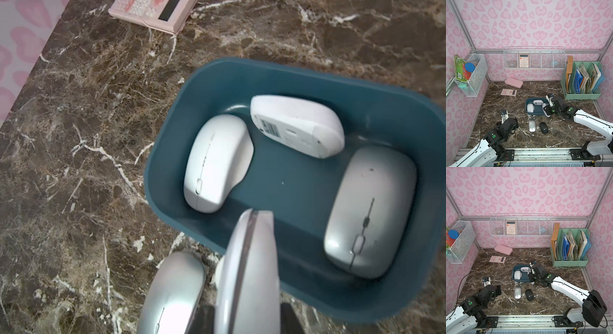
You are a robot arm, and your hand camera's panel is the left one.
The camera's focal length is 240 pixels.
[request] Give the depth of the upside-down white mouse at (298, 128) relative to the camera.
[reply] 219 millimeters
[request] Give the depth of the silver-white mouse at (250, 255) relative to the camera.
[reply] 75 millimeters
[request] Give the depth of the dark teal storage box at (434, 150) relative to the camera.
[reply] 186 millimeters
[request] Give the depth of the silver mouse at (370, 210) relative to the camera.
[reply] 205 millimeters
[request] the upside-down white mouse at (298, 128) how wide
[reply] 51 millimeters
